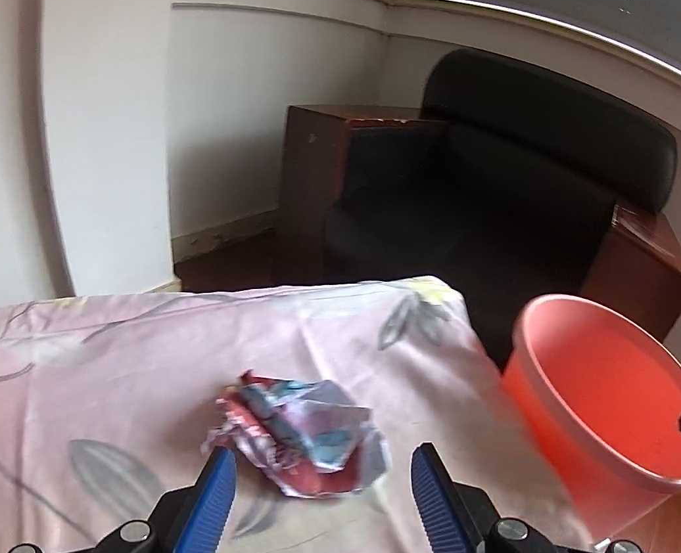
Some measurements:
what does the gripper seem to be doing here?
It looks set to pick up the crumpled paper, probably to drop it in the bin.

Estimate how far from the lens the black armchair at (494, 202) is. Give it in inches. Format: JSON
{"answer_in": 42.6}

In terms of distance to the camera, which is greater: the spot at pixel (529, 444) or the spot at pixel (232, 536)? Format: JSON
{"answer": "spot at pixel (529, 444)"}

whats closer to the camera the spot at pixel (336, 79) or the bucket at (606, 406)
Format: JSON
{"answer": "bucket at (606, 406)"}

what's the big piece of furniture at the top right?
black armchair with wooden arms

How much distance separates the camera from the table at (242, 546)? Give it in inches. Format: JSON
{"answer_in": 6.4}

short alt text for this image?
Gripper reaching for crumpled paper on floral cloth

